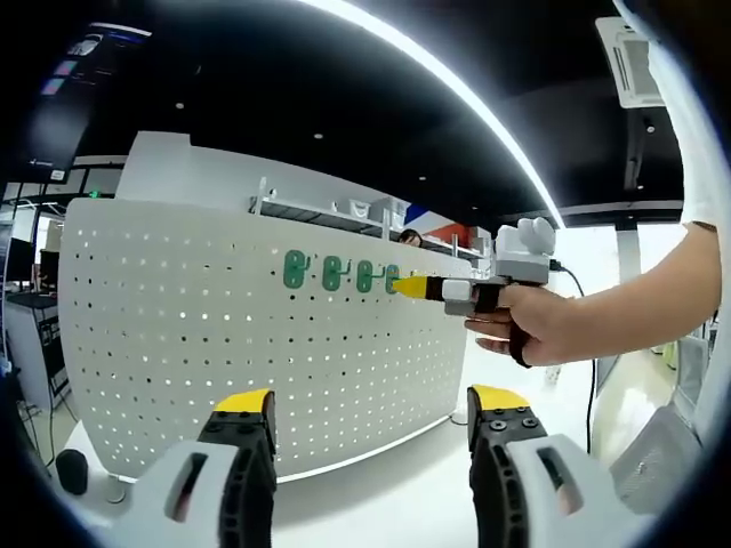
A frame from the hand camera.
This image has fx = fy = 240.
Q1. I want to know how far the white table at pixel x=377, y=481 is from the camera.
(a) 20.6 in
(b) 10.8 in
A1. b

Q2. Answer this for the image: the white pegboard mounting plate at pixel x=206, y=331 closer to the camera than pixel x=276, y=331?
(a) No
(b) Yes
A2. b

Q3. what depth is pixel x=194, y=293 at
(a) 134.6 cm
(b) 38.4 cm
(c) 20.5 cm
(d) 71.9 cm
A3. c

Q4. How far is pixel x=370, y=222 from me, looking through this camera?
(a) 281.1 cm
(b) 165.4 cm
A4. a

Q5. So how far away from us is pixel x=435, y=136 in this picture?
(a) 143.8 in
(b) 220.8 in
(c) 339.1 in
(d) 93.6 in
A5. d

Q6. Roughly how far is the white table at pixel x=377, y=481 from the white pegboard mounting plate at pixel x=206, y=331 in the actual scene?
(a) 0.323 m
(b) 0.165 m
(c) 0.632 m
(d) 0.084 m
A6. a

